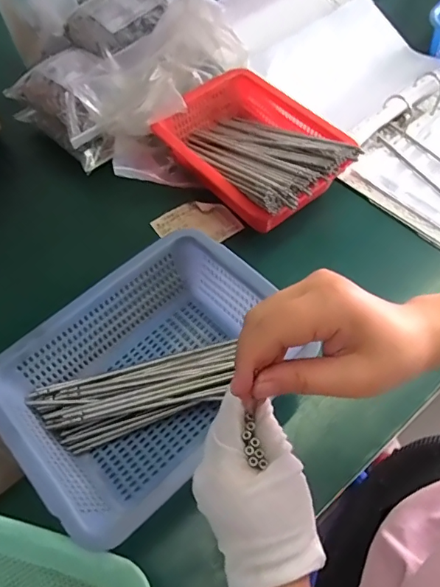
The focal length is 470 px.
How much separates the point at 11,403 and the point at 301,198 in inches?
15.85

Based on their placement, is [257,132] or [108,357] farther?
[257,132]

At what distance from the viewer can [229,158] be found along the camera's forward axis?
656mm

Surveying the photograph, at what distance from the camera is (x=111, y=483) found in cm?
50.1

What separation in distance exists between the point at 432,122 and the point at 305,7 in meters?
0.325

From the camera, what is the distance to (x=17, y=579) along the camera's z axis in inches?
18.03

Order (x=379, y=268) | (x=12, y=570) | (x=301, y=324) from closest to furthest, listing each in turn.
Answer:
(x=301, y=324)
(x=12, y=570)
(x=379, y=268)

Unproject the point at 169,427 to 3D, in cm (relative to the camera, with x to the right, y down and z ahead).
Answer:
(-5.8, 15.3, 53.4)

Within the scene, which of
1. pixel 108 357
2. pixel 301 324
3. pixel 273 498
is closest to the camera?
pixel 301 324

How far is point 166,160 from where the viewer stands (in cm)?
72.6

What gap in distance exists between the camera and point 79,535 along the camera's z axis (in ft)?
1.319

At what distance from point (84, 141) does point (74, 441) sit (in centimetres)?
43.0

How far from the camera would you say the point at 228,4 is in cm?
79.0

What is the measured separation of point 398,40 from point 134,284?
645 mm

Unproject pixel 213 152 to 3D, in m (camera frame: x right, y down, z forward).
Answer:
(-0.010, -0.204, 0.679)

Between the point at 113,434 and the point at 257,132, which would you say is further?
the point at 257,132

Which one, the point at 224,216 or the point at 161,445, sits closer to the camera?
the point at 161,445

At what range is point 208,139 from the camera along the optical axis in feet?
2.319

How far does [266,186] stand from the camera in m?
0.585

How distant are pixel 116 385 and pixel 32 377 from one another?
0.311 feet

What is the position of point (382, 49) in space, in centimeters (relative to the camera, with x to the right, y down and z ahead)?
(28.1, -42.2, 82.4)

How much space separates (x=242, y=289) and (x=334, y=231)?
0.761ft

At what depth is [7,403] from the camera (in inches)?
18.45
